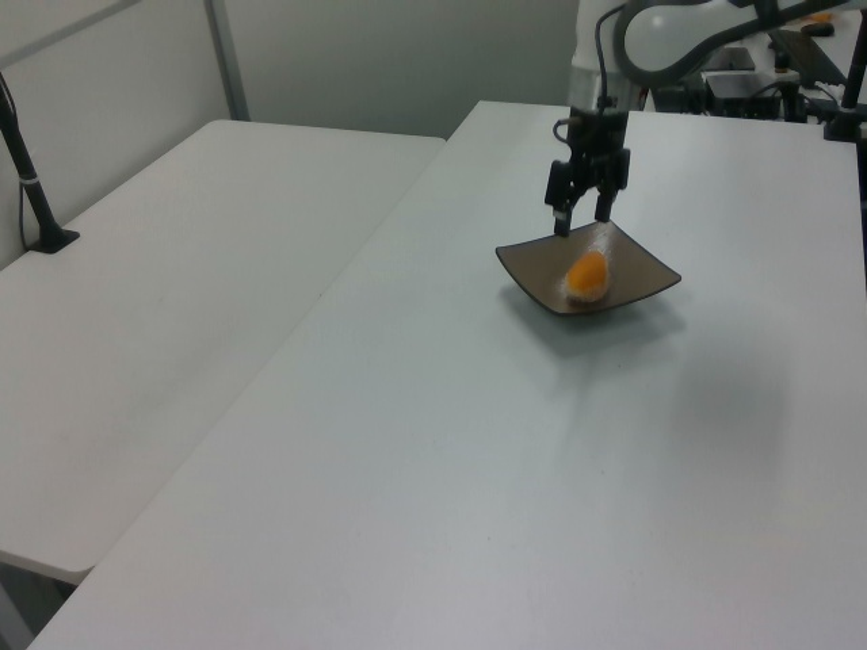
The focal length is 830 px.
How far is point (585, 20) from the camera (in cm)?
100.1
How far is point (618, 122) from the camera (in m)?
1.049
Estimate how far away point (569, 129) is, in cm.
107.9
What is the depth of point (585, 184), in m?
1.084
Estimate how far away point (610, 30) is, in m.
0.987
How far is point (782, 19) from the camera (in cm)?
84.0
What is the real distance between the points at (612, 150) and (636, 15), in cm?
20.6
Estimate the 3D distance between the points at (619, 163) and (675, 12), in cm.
29.2
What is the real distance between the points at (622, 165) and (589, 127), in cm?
11.4
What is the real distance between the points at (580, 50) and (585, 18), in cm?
4.0
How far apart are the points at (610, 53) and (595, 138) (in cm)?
10.6
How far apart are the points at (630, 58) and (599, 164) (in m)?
0.209
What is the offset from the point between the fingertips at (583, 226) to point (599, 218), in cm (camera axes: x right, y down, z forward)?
2.8, -1.5, 2.9
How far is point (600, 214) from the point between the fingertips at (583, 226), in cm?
4.4
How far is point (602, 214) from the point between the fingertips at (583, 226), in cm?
4.4
